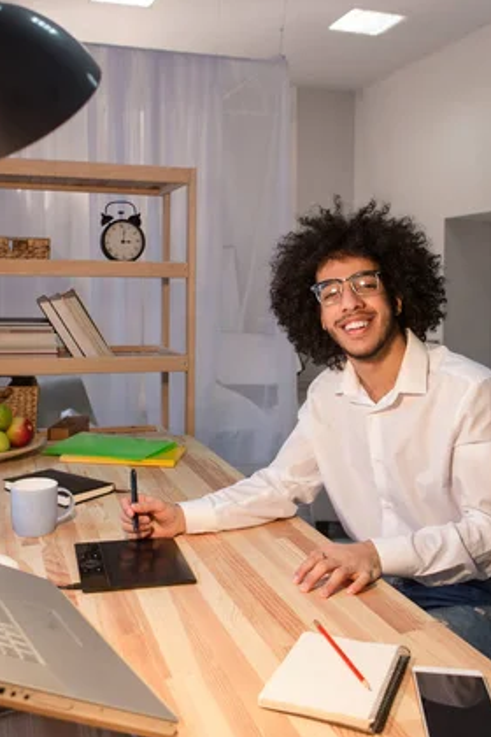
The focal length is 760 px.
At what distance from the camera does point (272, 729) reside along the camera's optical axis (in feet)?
2.57

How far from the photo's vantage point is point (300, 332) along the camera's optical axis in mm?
1854

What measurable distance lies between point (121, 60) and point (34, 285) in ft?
4.37

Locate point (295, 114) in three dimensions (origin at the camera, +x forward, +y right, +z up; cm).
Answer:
(693, 46, 235)

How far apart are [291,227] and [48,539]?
342 cm

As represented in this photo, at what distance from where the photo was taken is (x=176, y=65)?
416cm

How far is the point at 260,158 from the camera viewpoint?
4359 mm

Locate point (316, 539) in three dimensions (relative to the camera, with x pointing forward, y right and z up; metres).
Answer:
(1.35, 0.12, -0.30)

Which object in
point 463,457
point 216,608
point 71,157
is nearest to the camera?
point 216,608

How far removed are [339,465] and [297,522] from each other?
170 millimetres

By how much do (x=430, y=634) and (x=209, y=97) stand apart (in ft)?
12.3

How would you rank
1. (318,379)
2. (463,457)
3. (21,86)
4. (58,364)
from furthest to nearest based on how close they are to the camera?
(58,364), (318,379), (463,457), (21,86)

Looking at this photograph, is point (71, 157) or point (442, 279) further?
point (71, 157)

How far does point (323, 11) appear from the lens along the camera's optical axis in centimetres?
499

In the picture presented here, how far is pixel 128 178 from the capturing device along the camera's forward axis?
7.75 ft

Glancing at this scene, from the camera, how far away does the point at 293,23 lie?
17.2 feet

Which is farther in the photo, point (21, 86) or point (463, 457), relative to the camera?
point (463, 457)

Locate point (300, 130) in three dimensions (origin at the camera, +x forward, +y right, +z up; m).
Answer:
(7.03, 0.52, 2.24)

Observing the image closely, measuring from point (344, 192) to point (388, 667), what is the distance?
22.3 ft

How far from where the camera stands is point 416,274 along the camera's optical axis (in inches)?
66.9

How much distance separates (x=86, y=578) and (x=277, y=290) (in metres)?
0.94

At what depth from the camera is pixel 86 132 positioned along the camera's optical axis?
4054 mm

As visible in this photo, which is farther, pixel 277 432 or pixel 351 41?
pixel 351 41
